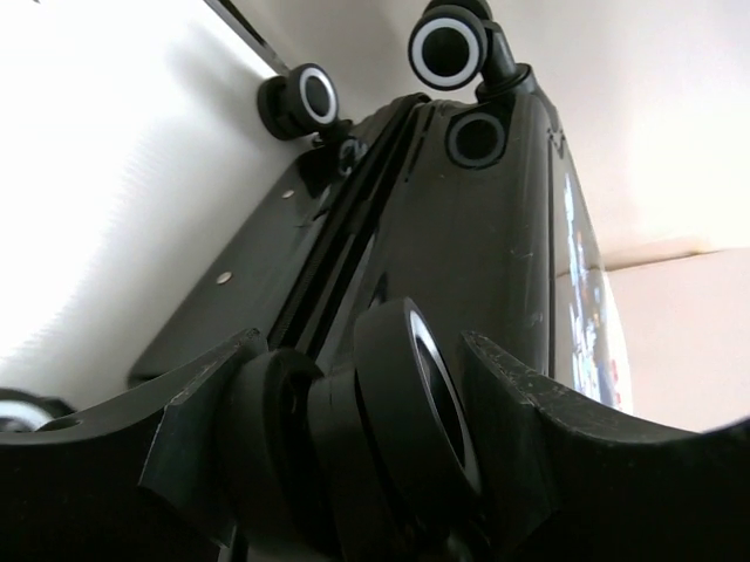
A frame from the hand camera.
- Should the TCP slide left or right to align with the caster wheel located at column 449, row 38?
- right
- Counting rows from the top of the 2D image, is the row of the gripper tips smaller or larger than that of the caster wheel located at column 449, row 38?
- larger
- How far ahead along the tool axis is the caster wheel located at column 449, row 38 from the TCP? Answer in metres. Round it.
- 0.24 metres
